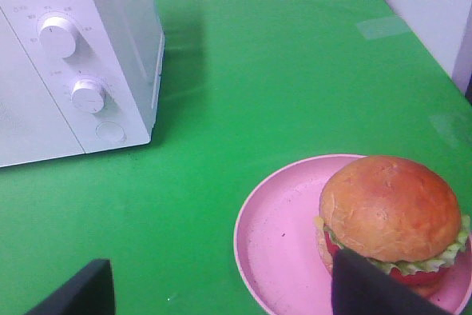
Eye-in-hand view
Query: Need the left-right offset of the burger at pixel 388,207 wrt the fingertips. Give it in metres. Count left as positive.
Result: -0.126
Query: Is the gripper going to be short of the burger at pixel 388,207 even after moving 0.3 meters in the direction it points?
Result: no
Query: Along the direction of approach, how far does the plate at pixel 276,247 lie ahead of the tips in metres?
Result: 0.239
